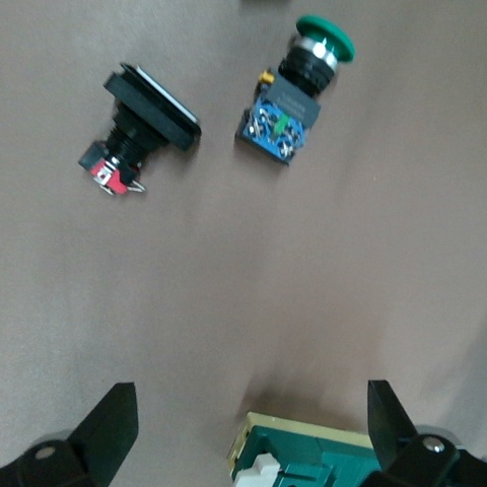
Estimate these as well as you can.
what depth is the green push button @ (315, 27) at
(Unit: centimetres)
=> 21.0 centimeters.
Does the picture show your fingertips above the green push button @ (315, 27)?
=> No.
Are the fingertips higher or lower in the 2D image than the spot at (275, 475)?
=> Higher.
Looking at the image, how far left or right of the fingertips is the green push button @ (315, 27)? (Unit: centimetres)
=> 3.1 centimeters to the right.
